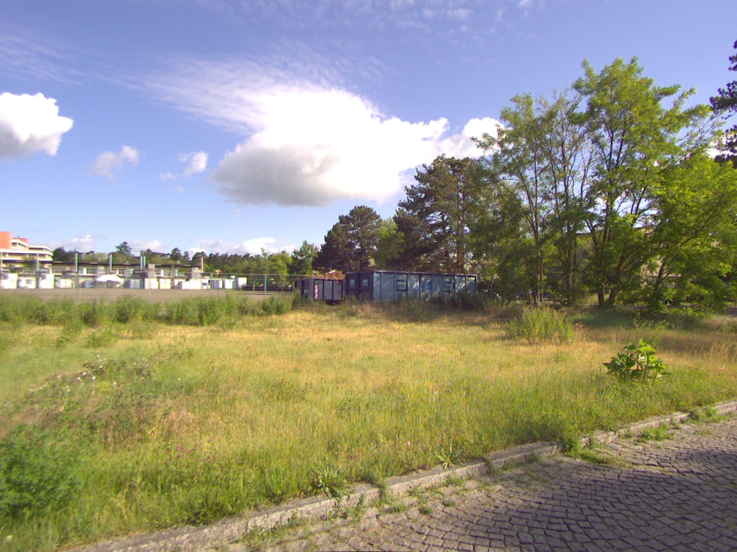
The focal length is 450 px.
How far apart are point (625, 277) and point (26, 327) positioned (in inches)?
761

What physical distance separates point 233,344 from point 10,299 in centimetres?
856

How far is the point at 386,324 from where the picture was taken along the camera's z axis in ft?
45.2

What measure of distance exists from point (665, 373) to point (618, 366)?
0.79 m

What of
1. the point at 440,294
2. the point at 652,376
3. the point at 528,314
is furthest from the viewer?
the point at 440,294

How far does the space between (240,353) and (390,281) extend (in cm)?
1253

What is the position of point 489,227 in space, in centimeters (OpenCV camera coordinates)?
(548, -211, 2048)

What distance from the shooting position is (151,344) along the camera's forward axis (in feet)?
30.5

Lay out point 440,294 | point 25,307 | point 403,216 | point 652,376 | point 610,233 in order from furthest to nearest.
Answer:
point 403,216 > point 440,294 > point 610,233 > point 25,307 > point 652,376

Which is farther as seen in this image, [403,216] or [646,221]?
[403,216]

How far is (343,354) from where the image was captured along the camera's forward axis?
8604 mm

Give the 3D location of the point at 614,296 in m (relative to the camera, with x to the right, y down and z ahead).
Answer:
(9.65, 0.76, 17.80)

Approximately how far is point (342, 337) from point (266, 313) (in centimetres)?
520

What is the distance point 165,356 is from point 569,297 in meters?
16.5

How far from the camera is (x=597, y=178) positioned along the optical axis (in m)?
16.2

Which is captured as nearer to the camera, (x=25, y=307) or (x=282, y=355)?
(x=282, y=355)

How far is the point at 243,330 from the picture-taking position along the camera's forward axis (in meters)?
12.6

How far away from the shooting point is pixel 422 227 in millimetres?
57881

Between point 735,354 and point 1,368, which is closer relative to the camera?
point 1,368

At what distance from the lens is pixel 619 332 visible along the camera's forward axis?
40.9ft

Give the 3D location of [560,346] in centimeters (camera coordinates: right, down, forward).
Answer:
(434, 152, 1022)

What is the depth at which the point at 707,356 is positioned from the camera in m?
7.94

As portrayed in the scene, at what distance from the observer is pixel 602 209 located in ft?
56.5
